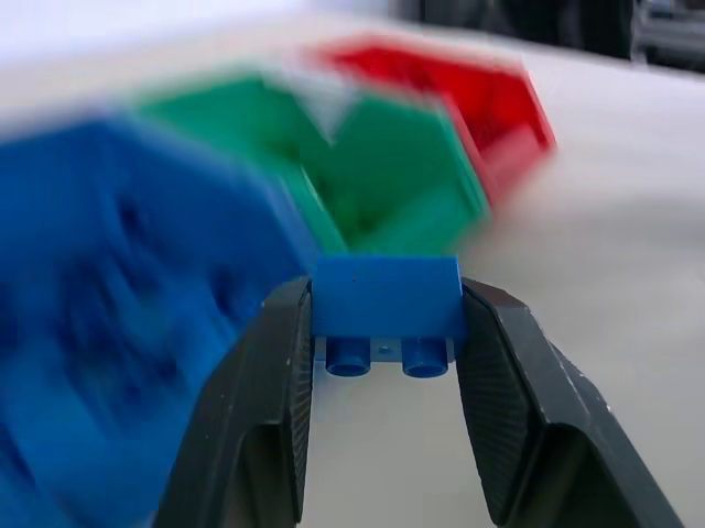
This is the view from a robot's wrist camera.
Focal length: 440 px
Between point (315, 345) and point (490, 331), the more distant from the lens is point (315, 345).
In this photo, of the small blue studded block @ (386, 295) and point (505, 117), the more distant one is point (505, 117).
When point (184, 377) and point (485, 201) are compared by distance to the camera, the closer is point (184, 377).
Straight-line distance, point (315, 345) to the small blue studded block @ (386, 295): 1.9 cm.
